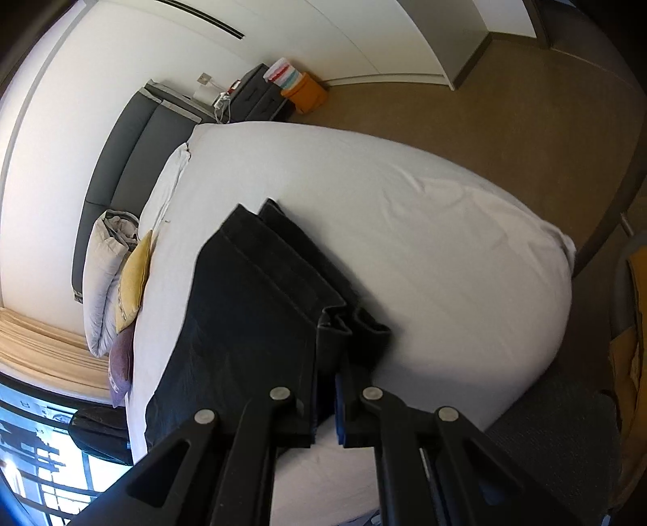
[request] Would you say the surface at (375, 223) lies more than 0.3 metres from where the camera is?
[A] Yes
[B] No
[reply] B
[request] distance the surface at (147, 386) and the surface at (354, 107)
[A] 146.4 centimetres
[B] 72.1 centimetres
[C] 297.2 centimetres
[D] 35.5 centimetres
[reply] A
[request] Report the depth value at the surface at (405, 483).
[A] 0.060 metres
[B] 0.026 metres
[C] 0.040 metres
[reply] C
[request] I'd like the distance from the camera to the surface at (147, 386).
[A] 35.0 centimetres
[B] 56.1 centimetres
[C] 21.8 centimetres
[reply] B
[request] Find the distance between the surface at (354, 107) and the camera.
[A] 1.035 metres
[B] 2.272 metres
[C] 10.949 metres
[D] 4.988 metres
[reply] A
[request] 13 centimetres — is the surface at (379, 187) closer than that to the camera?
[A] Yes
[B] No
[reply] B
